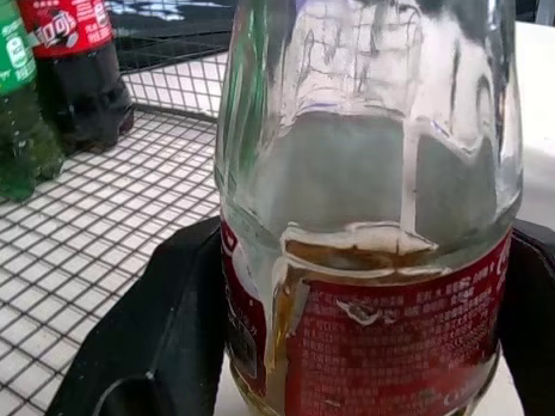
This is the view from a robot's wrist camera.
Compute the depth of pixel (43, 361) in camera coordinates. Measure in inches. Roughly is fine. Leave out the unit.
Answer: 7
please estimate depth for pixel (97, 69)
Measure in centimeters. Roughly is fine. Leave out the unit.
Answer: 29
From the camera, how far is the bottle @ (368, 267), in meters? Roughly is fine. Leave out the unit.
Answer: 0.06
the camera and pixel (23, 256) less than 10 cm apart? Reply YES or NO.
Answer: NO
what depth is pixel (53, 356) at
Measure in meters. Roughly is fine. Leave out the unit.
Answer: 0.18
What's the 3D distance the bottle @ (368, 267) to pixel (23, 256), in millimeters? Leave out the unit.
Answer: 218
